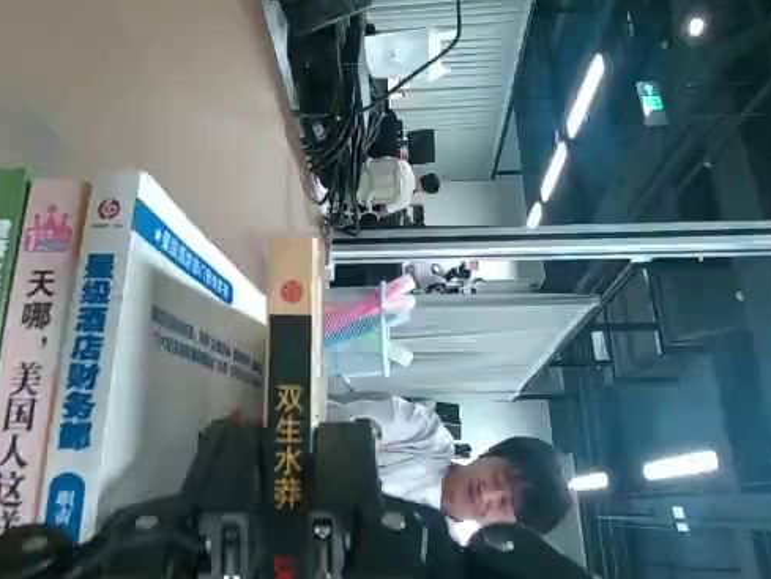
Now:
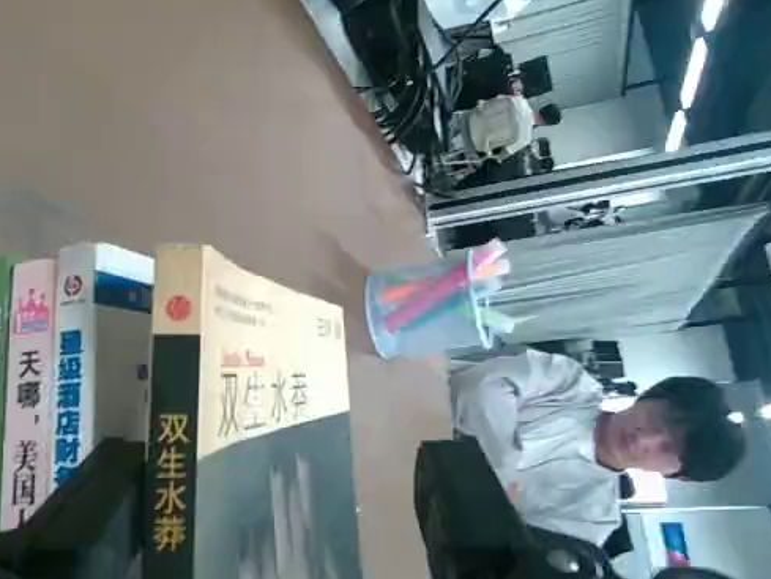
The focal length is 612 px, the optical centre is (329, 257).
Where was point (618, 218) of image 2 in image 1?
[474, 290]
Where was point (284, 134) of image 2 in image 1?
[238, 134]
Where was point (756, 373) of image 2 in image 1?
[570, 448]
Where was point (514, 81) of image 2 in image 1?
[402, 146]
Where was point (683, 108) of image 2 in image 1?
[541, 200]
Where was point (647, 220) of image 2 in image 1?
[498, 294]
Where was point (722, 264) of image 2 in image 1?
[556, 344]
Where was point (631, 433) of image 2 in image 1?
[477, 485]
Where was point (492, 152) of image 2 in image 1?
[373, 208]
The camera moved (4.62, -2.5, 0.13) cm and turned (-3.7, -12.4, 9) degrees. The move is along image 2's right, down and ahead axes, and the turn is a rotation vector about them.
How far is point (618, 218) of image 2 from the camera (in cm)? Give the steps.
In image 1: (474, 290)
Lens distortion: small
With the camera's turn undone = (474, 290) rotated by (3.7, 12.4, -9) degrees = (624, 216)
Disparity in x = 624 - 618 = 6 px, too small to triangulate
Depth by eye ≈ 551.1 cm
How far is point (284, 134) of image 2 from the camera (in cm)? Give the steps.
In image 1: (238, 134)
Lens distortion: small
With the camera's turn undone = (238, 134) rotated by (3.7, 12.4, -9) degrees = (349, 100)
Disparity in x = 349 - 284 = 65 px
Pixels from centre = 349 - 329 = 20 px
Depth = (focal length × move right - pixels from centre × move ahead) / disparity = (612 × 4.62 - 20 × 0.13) / 65 = (2827.44 - 2.6) / 65 = 2824.84 / 65 = 43.5 cm
